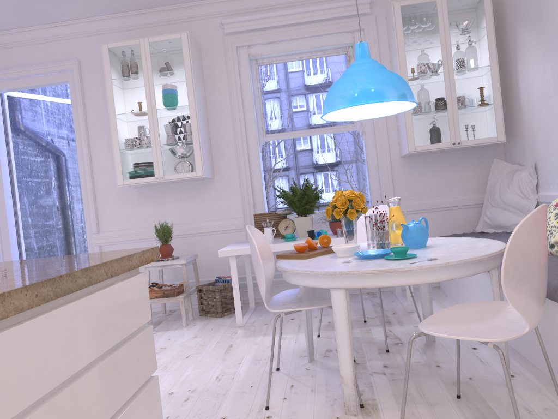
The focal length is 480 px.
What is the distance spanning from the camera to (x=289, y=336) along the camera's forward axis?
133 inches

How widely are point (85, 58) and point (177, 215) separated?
1825mm

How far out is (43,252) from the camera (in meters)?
5.41

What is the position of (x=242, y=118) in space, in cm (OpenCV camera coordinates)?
(-36, -89, 469)

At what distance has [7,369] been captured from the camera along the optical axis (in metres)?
0.82

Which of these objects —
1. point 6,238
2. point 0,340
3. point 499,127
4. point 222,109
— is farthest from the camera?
point 6,238

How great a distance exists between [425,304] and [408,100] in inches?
47.8

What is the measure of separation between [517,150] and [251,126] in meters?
2.41

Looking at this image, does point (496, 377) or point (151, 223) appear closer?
point (496, 377)

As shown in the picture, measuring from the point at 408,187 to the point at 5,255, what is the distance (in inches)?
163

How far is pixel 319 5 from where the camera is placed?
14.6 feet

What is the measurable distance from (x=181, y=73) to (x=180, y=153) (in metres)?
0.72

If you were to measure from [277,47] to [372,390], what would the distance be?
3424 millimetres

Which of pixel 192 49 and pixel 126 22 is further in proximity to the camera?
pixel 126 22

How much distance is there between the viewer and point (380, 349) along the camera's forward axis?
2.88 meters

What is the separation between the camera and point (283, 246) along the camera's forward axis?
144 inches

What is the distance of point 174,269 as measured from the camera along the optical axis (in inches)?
189

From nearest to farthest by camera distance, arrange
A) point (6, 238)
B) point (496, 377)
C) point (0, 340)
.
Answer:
1. point (0, 340)
2. point (496, 377)
3. point (6, 238)

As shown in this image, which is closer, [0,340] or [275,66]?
[0,340]

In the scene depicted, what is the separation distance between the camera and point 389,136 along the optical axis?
4562 mm

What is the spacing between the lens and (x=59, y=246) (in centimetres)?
559

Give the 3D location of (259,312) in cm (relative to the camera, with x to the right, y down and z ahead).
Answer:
(-17, 90, 423)

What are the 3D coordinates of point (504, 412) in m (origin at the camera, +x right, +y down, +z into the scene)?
(0.91, 0.82, 1.95)
